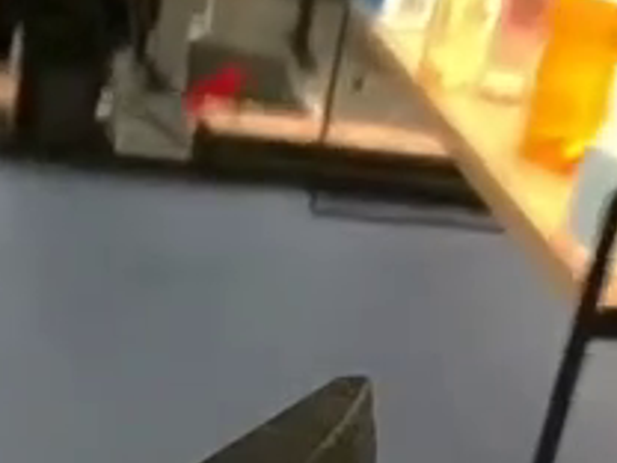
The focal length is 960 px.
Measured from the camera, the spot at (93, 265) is 55 centimetres away.
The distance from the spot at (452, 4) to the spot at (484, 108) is 6 centimetres.
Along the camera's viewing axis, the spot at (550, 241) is 30 centimetres out.
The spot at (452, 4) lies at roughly 46 centimetres from the camera.
